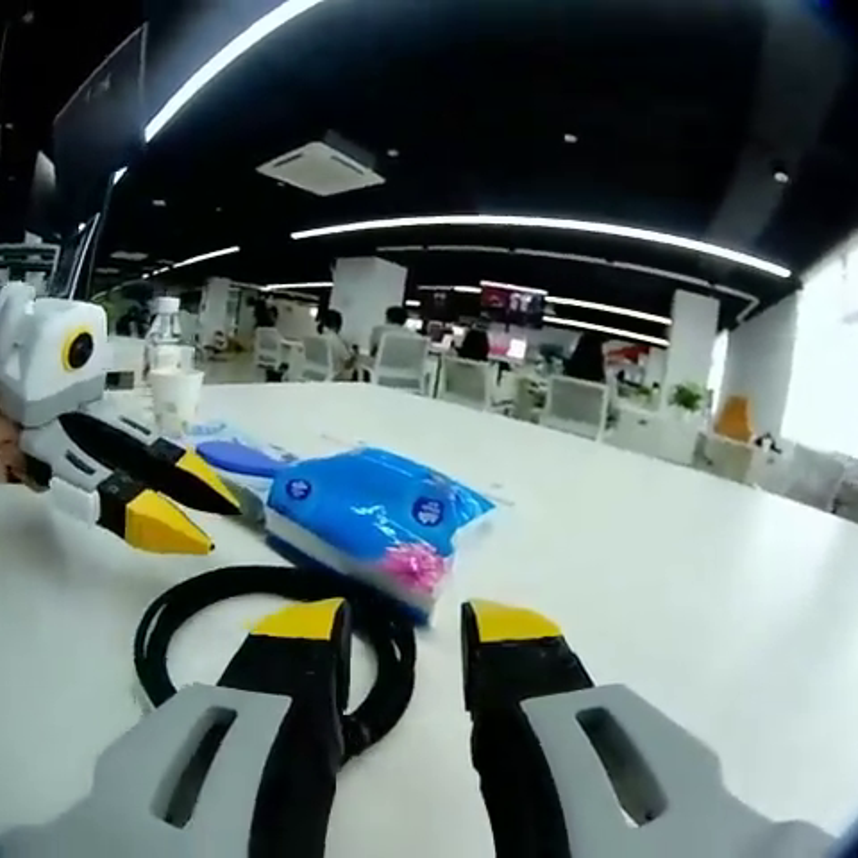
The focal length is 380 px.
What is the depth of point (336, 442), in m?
0.550
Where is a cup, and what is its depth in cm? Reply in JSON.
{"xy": [176, 388], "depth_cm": 41.1}
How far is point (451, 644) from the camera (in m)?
0.185
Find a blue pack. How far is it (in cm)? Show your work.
Pixel: (370, 513)
Endpoints: (340, 571), (402, 458)
Apparent size = sqrt((402 - 340)**2 + (571 - 458)**2) = 129 px
Actual size ~ 8.2 cm
Depth = focal length * actual size / apparent size = 380 * 8.2 / 129 = 24.2 cm
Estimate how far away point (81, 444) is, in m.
0.175
